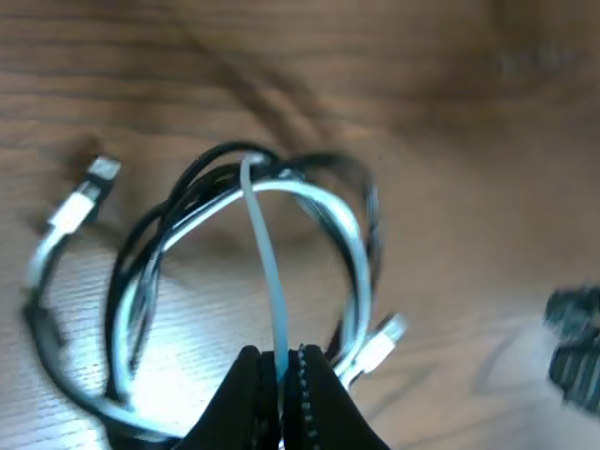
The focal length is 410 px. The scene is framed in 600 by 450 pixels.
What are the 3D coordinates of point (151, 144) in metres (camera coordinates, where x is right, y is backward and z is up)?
(-0.083, -0.223, 0.045)

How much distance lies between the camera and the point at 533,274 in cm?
34.9

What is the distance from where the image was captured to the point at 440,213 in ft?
0.999

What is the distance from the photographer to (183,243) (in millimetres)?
235

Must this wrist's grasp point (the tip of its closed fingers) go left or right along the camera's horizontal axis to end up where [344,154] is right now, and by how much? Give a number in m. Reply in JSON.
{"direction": "right", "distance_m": 0.034}

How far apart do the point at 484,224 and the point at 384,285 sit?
3.89 inches

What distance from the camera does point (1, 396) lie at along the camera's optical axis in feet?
0.681

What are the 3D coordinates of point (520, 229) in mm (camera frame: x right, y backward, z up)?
(180, -338, -4)

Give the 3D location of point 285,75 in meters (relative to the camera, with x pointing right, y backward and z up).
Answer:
(-0.009, -0.248, 0.091)

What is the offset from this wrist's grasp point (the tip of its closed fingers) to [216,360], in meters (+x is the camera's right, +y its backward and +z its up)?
(-0.047, -0.156, -0.051)

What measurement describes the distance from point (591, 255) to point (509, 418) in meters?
0.164

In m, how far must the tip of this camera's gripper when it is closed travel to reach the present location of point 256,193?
0.154

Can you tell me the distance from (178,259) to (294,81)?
12.9 centimetres

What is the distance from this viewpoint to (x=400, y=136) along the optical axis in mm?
284

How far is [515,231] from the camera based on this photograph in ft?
1.103

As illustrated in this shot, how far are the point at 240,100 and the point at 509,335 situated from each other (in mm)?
290

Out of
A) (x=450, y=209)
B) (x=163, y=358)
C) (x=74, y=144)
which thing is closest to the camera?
(x=74, y=144)

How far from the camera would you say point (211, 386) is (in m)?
0.252

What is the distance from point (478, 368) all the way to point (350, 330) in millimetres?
132

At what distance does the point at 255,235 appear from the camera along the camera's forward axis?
24.8cm

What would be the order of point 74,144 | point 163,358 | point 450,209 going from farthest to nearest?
1. point 450,209
2. point 163,358
3. point 74,144

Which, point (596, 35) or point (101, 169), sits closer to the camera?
point (101, 169)

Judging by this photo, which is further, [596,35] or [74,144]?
[596,35]

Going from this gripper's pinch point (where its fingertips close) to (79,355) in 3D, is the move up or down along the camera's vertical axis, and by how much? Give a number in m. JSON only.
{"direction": "down", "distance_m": 0.039}

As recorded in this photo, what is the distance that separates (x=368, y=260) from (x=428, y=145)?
0.305 ft

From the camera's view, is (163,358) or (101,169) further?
(163,358)

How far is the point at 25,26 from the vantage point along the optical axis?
0.194 metres
